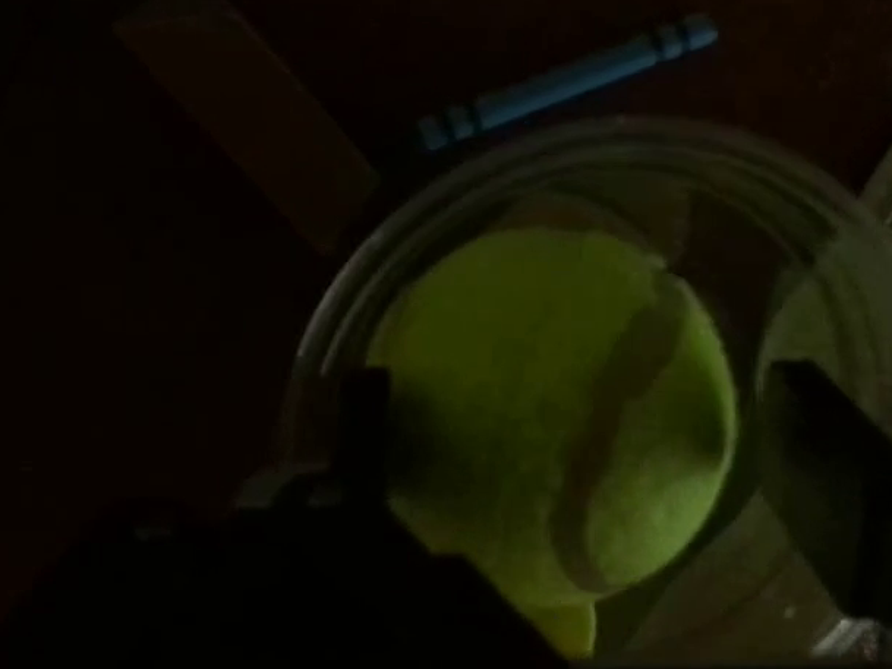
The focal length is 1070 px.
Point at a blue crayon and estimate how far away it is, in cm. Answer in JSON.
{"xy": [680, 37], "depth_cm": 25.0}
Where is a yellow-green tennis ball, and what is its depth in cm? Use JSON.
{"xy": [542, 344], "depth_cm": 16.0}
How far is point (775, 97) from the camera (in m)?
0.262
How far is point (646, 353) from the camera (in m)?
0.158
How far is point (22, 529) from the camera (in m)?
0.256
